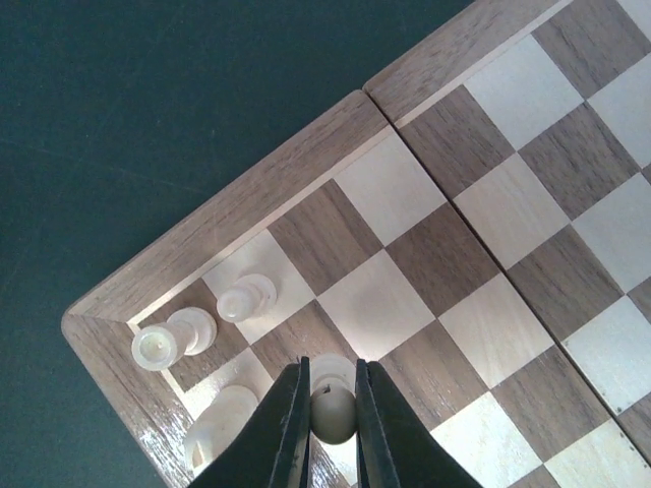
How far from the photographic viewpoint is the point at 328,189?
0.455 feet

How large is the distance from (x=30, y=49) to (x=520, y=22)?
20.0cm

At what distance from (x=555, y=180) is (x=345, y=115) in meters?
0.075

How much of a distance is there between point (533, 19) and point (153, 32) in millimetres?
150

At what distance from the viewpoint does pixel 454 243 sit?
0.445ft

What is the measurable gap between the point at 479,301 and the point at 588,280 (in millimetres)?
37

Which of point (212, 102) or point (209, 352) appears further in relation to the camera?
point (212, 102)

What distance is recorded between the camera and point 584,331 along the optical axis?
0.437 feet

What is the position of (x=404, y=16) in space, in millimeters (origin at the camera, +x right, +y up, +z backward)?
(34, 94, -163)

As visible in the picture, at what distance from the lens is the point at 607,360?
13.3cm

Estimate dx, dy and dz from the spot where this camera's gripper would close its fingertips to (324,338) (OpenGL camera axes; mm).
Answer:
(-2, 1, -42)

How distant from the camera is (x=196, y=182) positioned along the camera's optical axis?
0.167 m

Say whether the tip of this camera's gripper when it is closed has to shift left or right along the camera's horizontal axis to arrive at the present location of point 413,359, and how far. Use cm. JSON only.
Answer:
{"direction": "right", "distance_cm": 2.9}

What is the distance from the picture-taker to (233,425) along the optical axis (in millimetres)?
115

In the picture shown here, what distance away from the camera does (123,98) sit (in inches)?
6.67

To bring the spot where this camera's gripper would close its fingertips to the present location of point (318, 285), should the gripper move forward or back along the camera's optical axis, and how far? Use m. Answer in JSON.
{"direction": "forward", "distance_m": 0.043}

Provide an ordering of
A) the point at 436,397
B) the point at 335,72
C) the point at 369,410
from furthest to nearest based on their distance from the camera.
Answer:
the point at 335,72, the point at 436,397, the point at 369,410

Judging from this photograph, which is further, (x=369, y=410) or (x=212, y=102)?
(x=212, y=102)

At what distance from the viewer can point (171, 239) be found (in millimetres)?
142

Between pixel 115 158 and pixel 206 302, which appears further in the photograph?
pixel 115 158

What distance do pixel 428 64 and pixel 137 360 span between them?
0.436 feet

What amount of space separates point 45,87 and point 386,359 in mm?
183

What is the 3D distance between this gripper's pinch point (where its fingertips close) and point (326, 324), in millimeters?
43

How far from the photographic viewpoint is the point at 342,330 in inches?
5.42

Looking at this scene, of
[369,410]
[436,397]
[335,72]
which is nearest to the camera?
[369,410]

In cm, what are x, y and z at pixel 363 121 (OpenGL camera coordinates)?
(1.5, 4.3, -13.8)

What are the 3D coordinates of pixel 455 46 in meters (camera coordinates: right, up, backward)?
(0.047, 0.069, -0.137)
